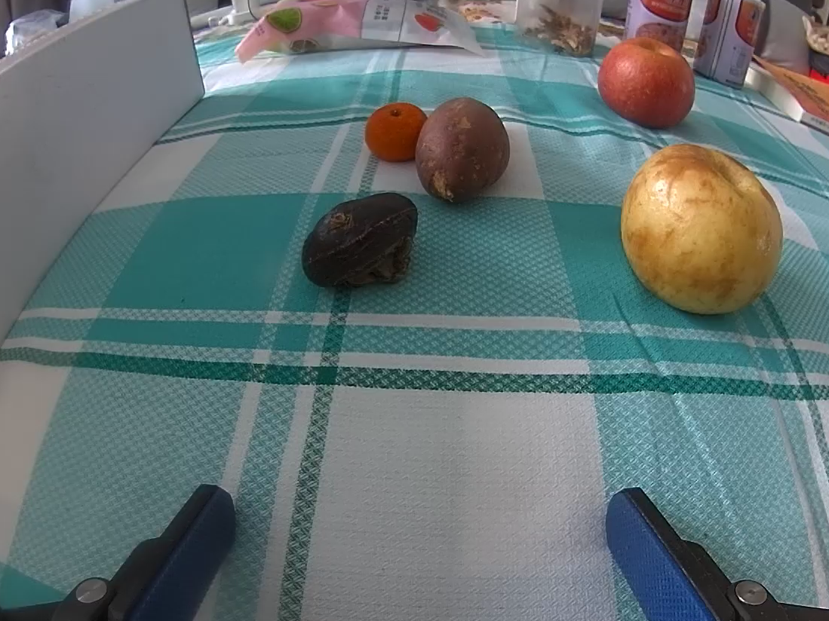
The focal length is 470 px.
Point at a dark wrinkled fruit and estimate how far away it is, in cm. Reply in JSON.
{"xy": [360, 240], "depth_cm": 14.0}
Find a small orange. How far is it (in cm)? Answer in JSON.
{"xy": [394, 128], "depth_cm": 19.8}
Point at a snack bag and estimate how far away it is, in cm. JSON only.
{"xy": [314, 22], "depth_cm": 31.7}
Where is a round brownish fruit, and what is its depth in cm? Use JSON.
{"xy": [646, 81], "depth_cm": 22.5}
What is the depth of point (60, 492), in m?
0.110
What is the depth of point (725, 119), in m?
0.285
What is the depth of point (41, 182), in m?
0.156
